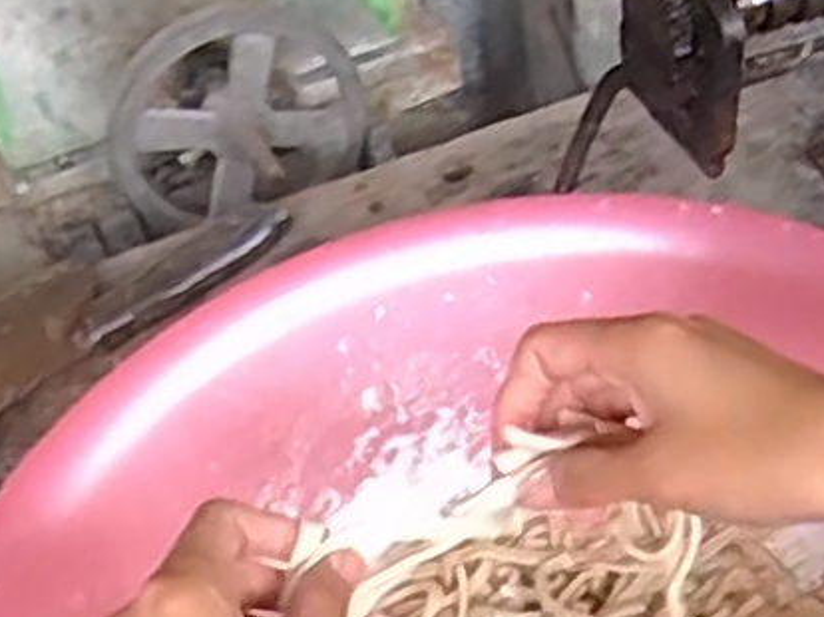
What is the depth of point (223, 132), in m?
0.93
